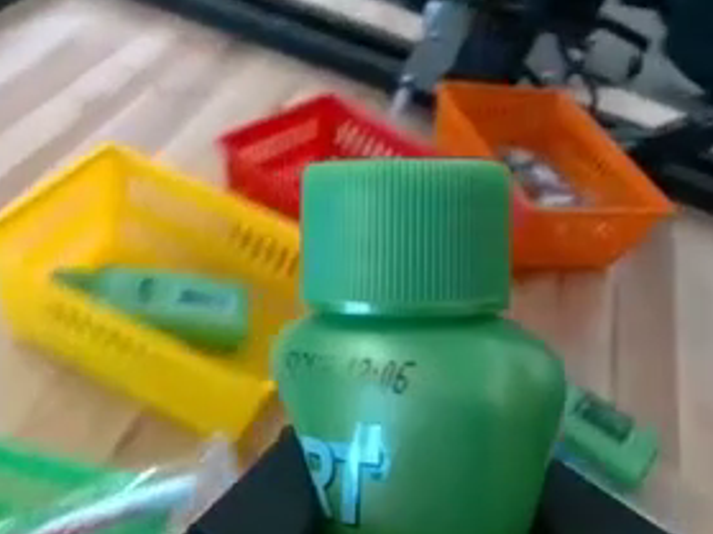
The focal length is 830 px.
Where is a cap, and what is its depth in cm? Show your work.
Pixel: (402, 233)
Edge pixels: (302, 238), (509, 238)
Span in the image = 509 - 302 = 207 px
True span ~ 2.0 cm
Depth = focal length * true span / span in the image = 830 * 2.0 / 207 = 8.0 cm
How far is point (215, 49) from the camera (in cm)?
66.9
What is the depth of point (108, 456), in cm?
36.1
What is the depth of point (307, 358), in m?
0.08
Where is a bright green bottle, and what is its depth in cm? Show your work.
Pixel: (410, 417)
Edge pixels: (310, 473), (543, 473)
Span in the image = 543 - 310 = 233 px
True span ~ 2.2 cm
Depth = focal length * true span / span in the image = 830 * 2.2 / 233 = 7.8 cm
